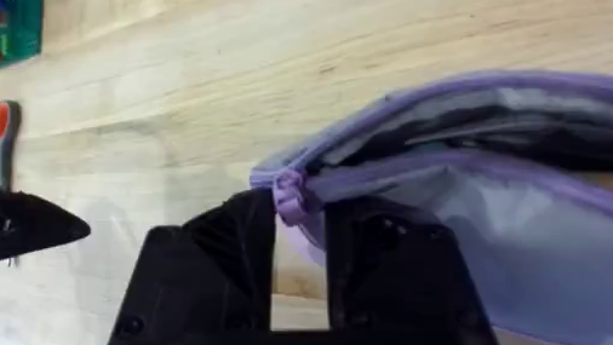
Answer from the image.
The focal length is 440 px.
- distance from camera to the point at x=391, y=289?
- Roughly 11.8 cm.
- how far is the point at x=391, y=289 from the point at x=166, y=145 in real life
- Looks like 29.2 cm.
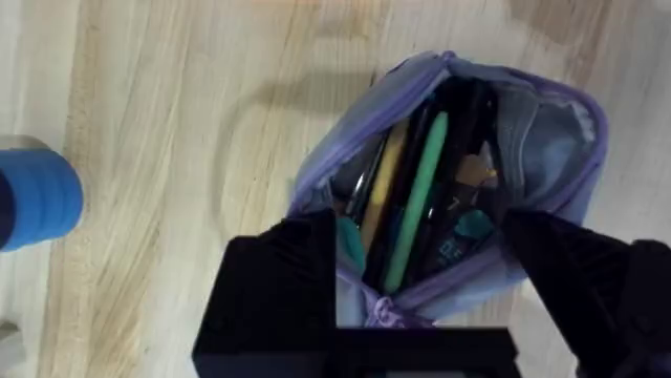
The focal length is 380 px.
- distance from camera to the point at x=198, y=19?
- Roughly 27.7 cm.
- how far is the point at x=507, y=309 from the point at x=18, y=254 in real life
- Looks like 39.5 cm.
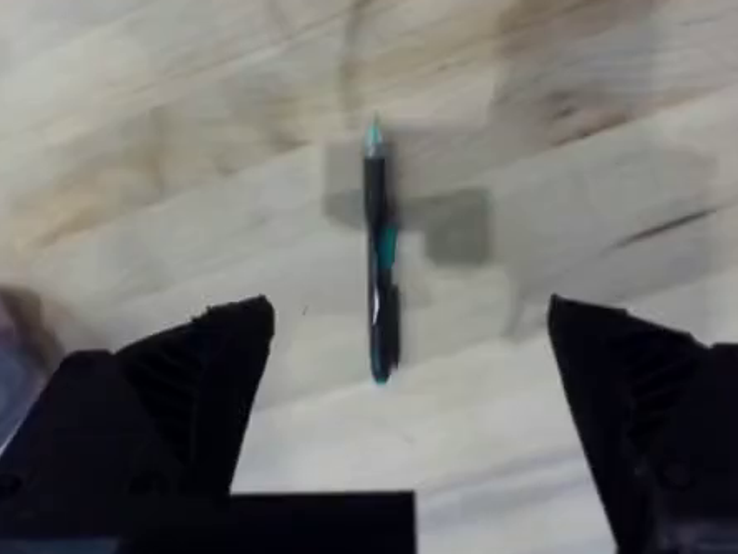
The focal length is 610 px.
- distance from camera to the point at x=19, y=350?
- Roughly 36.7 cm.
- how far is the point at x=713, y=158 from the point at x=120, y=85 in real life
- Looks like 30.5 cm.
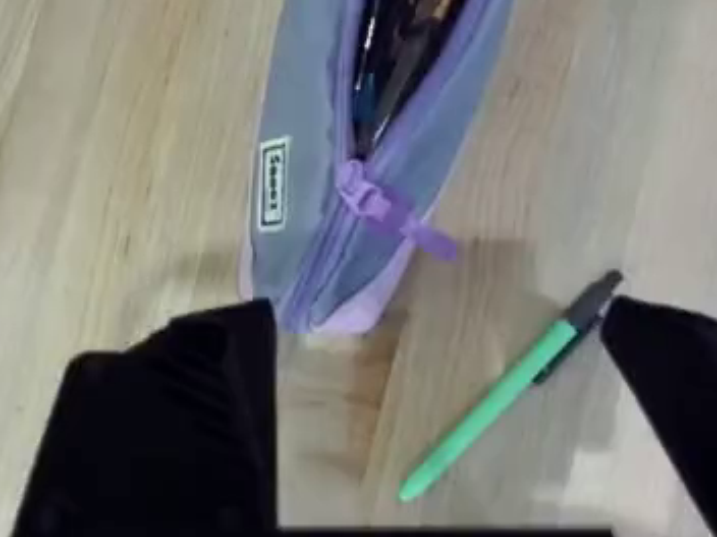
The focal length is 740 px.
- distance from camera to the point at x=440, y=263?
- Roughly 37.0 cm.
- how far is the point at x=689, y=261 from the point at x=440, y=263 in real life
- Looks like 11.4 cm.
